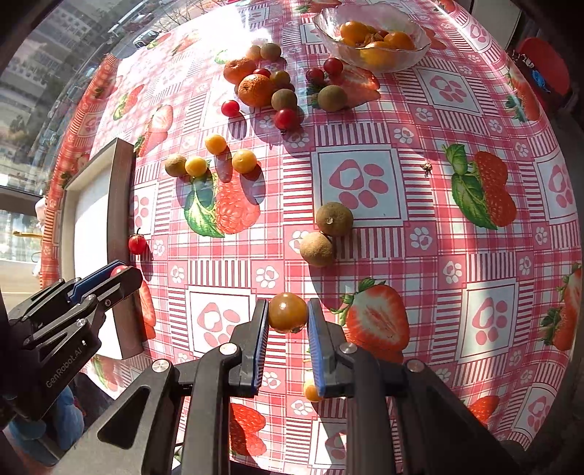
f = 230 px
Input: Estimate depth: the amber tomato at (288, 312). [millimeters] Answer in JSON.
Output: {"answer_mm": 115}
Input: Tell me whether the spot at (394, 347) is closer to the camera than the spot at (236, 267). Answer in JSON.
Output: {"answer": true}
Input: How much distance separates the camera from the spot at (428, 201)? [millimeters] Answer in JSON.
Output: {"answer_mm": 156}
